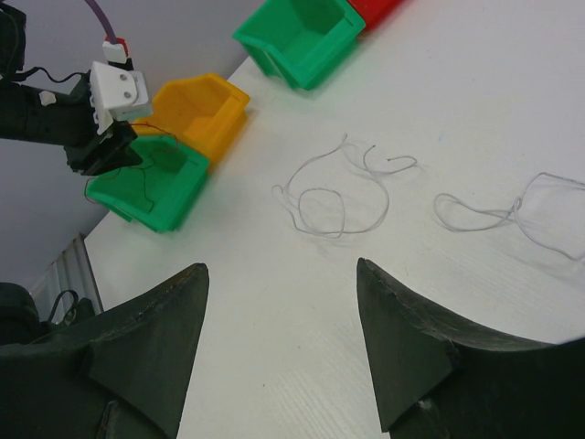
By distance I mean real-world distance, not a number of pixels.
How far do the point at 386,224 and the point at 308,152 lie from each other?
0.156 m

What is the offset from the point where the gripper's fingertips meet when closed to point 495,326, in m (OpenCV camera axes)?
(0.139, 0.050, 0.088)

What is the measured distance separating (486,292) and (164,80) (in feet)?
2.026

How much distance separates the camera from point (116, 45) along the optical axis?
1.158 ft

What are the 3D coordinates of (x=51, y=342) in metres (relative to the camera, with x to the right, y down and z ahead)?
(-0.048, 0.024, 0.070)

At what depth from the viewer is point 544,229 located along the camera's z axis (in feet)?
0.828

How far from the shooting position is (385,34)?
1.585 ft

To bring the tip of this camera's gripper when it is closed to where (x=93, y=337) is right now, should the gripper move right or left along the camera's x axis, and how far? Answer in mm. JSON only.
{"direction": "left", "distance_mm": 36}

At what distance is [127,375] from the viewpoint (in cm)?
7.7

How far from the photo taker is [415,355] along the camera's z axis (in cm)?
7.8

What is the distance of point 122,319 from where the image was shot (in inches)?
3.39

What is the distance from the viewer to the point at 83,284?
22.46 inches

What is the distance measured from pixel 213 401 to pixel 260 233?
174mm

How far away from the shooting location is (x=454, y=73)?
0.376 meters

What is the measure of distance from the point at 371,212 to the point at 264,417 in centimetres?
19.9

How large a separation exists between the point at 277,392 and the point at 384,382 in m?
0.215

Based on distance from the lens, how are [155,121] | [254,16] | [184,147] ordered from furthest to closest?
[155,121] → [254,16] → [184,147]

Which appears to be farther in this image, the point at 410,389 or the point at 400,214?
the point at 400,214

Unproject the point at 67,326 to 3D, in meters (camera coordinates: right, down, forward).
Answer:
(-0.310, 0.142, 0.488)

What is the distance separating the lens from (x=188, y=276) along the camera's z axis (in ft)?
0.402

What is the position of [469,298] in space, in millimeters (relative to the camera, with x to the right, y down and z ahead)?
(125, 55, 255)

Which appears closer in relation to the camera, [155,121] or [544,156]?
[544,156]

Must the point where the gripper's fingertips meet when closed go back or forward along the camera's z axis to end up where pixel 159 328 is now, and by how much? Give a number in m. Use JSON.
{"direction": "back", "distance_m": 0.054}

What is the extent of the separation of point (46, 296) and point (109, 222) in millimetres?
166

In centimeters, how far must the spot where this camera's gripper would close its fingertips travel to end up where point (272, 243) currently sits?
24.1

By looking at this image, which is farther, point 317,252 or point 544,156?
point 317,252

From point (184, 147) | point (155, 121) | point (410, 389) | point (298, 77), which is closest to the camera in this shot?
point (410, 389)
